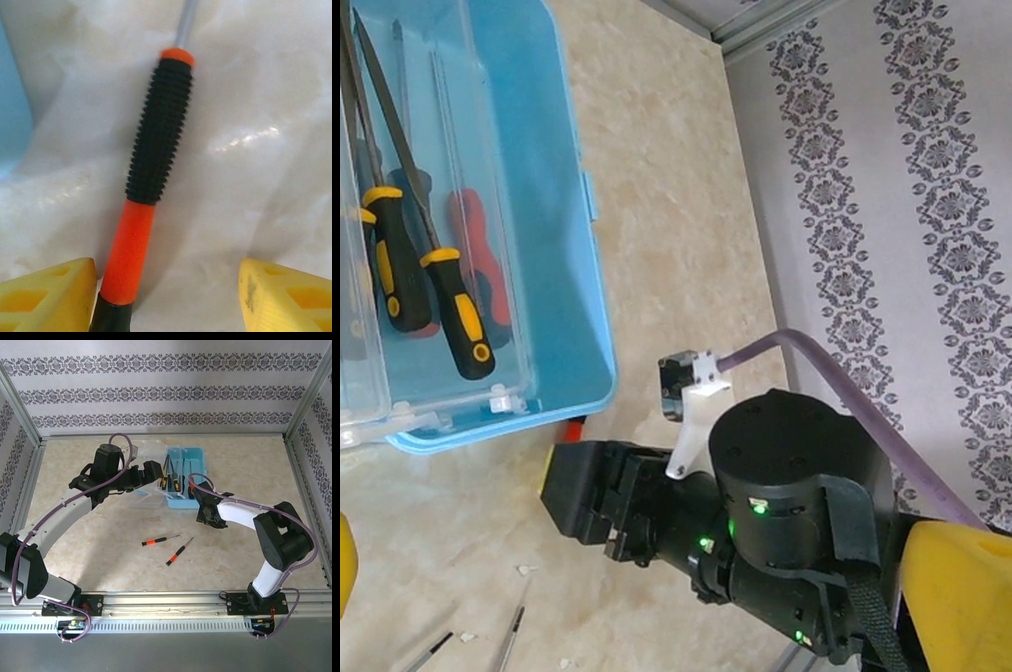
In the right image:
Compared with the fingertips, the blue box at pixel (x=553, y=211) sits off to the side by five centimetres to the left.
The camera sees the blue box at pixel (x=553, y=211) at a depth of thirty-six centimetres.
